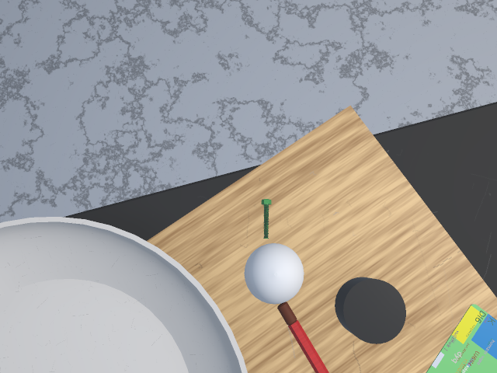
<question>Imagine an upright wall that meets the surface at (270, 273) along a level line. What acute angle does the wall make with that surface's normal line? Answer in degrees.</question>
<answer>approx. 9°</answer>
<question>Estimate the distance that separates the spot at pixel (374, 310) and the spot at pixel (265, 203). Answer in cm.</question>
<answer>approx. 10.2 cm</answer>
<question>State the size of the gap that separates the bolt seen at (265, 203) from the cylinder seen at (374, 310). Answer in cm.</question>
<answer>approx. 6.2 cm</answer>
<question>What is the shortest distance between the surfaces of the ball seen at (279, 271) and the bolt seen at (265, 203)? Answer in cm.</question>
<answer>approx. 0.9 cm</answer>
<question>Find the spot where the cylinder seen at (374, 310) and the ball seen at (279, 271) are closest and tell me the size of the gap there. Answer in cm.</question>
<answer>approx. 2.9 cm</answer>
